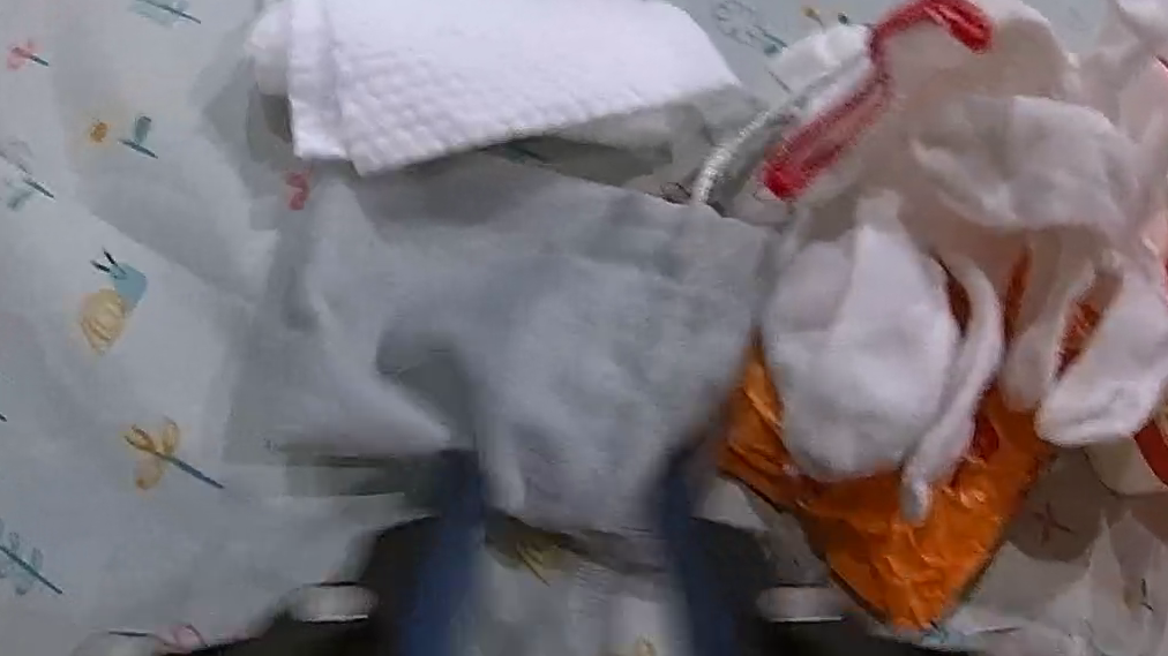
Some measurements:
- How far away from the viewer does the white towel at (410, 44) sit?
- 0.137 m.
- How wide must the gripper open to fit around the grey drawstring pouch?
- 0.054 m.
